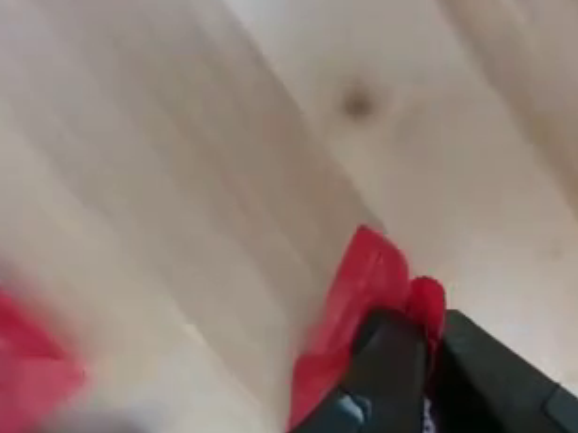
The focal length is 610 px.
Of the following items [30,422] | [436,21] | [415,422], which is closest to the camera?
[415,422]

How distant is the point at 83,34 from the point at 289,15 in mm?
37

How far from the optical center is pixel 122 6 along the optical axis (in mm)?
115

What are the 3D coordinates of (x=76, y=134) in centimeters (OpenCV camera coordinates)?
(-3.9, -1.5, 12.2)

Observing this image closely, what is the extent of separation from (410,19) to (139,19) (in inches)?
1.91

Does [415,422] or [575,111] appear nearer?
[415,422]

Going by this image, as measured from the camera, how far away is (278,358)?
13.0 centimetres

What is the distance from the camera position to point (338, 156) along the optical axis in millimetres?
119

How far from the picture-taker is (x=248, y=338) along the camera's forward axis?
0.425 ft

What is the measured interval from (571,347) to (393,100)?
0.216ft

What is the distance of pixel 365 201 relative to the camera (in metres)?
0.120

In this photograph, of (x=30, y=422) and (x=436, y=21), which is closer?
(x=436, y=21)

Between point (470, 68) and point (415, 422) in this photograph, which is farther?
point (470, 68)

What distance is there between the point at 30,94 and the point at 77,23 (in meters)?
0.016

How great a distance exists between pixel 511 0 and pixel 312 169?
0.048 meters

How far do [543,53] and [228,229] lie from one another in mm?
69

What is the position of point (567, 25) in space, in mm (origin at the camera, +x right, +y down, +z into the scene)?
(52, -36, 109)

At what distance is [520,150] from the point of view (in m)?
0.115

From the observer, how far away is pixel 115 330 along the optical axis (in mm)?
131

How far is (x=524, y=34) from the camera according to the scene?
110 millimetres

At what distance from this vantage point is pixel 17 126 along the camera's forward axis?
12.2 centimetres

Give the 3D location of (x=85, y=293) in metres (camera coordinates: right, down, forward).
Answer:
(-0.040, 0.016, 0.130)

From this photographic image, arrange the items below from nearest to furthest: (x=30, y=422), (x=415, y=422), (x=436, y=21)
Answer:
(x=415, y=422) → (x=436, y=21) → (x=30, y=422)
